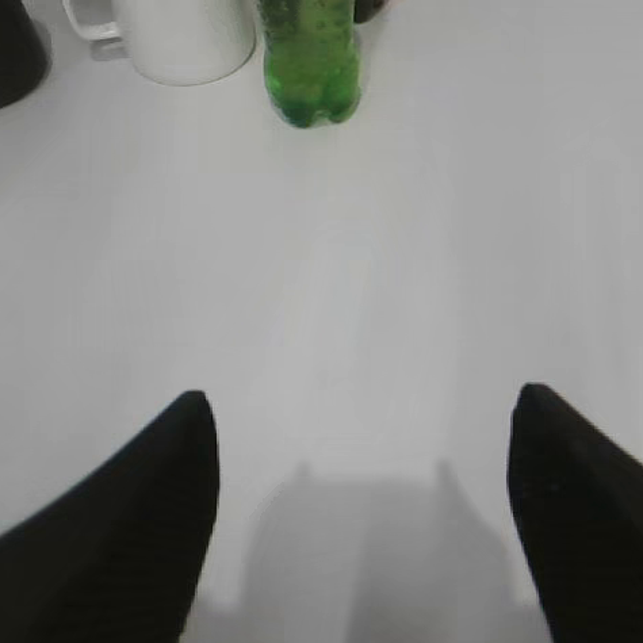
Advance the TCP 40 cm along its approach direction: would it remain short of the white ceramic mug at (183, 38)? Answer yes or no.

no

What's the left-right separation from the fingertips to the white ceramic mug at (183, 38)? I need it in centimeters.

10.5 cm to the left

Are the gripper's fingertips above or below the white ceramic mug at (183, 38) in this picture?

below

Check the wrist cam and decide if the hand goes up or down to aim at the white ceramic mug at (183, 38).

up

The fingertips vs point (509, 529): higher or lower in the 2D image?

higher

